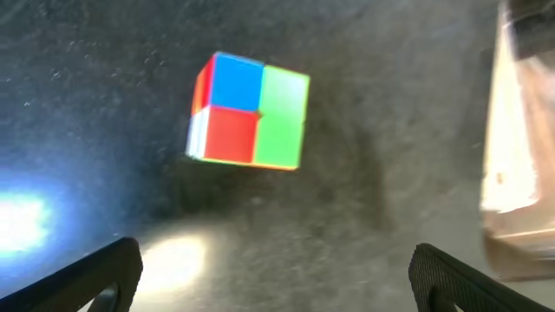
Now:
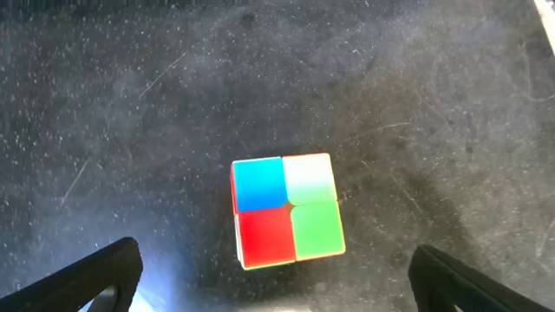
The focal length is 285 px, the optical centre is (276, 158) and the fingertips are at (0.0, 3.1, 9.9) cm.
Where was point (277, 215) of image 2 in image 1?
[245, 118]
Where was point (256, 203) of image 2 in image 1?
[229, 100]
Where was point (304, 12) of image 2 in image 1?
out of view
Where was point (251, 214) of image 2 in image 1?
[221, 110]
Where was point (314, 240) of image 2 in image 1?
[272, 151]
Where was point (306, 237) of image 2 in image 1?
[266, 147]
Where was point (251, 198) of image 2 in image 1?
[226, 95]
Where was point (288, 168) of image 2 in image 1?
[267, 79]
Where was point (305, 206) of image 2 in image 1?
[273, 119]
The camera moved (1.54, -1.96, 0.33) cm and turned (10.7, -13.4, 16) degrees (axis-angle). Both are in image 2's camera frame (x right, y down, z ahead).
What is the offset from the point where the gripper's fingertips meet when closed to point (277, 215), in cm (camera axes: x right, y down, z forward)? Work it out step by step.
In image 1: (245, 118)
Lens distortion: small
Corrected for the turn = (245, 118) rotated by (-10.7, 13.4, -16) degrees = (309, 172)
Shift in y = 172 - 215 = -43 px
Pixels from centre = 172 - 158 = 14 px
Depth = (focal length * move down - pixels from centre * move ahead) / shift = (285 * (-1.96) - 14 * 0.33) / (-43) = (-558.6 - 4.62) / (-43) = -563.22 / (-43) = 13.1 cm
Right of the camera = (x - centre x) * depth / focal length = (277 - 276) * 13.1 / 285 = 0.0 cm
Down from the camera = (y - centre y) * depth / focal length = (215 - 158) * 13.1 / 285 = 2.6 cm
From the fingertips = (right, down, depth) - fingertips = (0.0, 2.6, 13.1) - (0.0, 3.1, 9.9) = (0.0, -0.5, 3.2) cm
Between the fingers? no
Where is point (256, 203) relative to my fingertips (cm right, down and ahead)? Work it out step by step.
In image 1: (229, 100)
Lens distortion: small
Corrected for the turn = (229, 100) rotated by (-10.7, 13.4, -16) degrees = (289, 160)
Shift in y = 160 - 203 = -43 px
Pixels from centre = 160 - 158 = 2 px
Depth = (focal length * move down - pixels from centre * move ahead) / shift = (285 * (-1.96) - 2 * 0.33) / (-43) = (-558.6 - 0.66) / (-43) = -559.26 / (-43) = 13.0 cm
Right of the camera = (x - centre x) * depth / focal length = (256 - 276) * 13.0 / 285 = -0.9 cm
Down from the camera = (y - centre y) * depth / focal length = (203 - 158) * 13.0 / 285 = 2.1 cm
From the fingertips = (right, down, depth) - fingertips = (-0.9, 2.1, 13.0) - (0.0, 3.1, 9.9) = (-0.9, -1.0, 3.1) cm
Between the fingers? no
